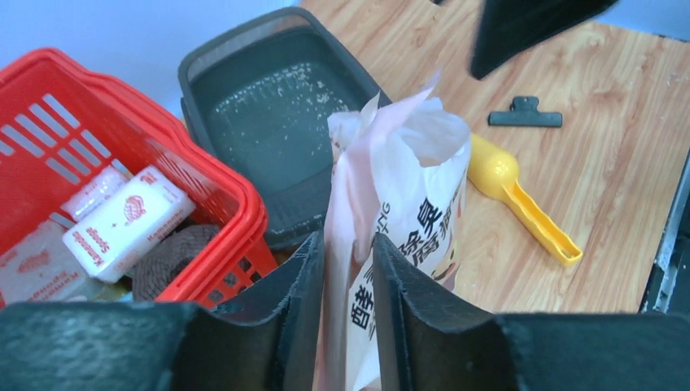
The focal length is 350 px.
> Would the gripper's straight-line trajectory pass more than 0.04 meters from the bag @ x=386, y=201? Answer in JSON.
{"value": false}
> Is the straight-line distance between the gripper's fingertips and the yellow scoop @ x=495, y=169 at most 0.22 meters? Answer in JSON.
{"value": false}
> To reach where the yellow scoop @ x=495, y=169 sits, must the bag @ x=386, y=201 move closer to the camera or farther from the camera? Answer in JSON.
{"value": "farther"}
